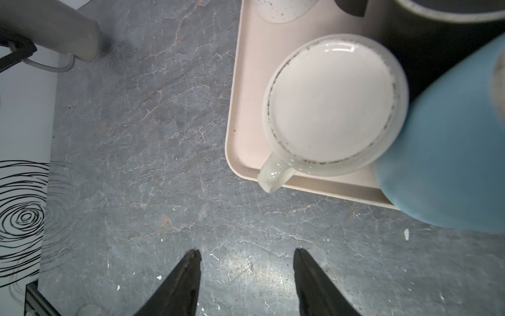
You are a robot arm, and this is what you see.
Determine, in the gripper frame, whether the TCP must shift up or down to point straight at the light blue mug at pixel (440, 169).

up

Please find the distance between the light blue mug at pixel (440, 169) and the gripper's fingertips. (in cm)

approximately 10.1 cm

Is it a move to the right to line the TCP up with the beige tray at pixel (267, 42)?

yes

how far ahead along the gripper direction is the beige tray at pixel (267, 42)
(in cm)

approximately 18.4 cm

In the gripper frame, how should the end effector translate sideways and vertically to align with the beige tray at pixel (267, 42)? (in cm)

right by 2.8 cm and up by 10.7 cm

